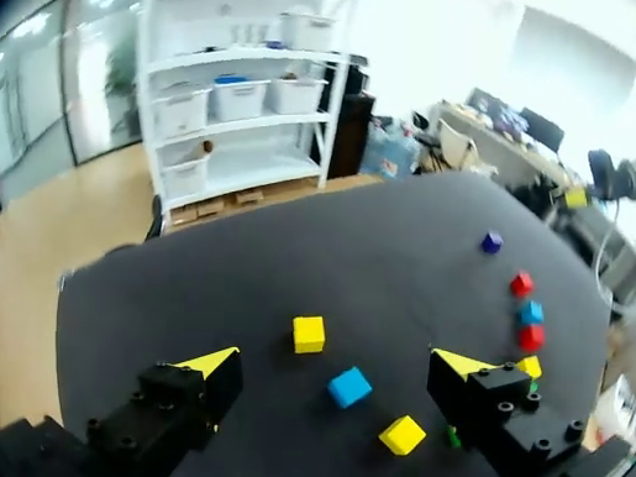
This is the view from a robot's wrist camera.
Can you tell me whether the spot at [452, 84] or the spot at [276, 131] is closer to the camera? the spot at [276, 131]
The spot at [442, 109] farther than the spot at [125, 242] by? 1.19 m
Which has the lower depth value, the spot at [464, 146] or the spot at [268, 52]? the spot at [268, 52]
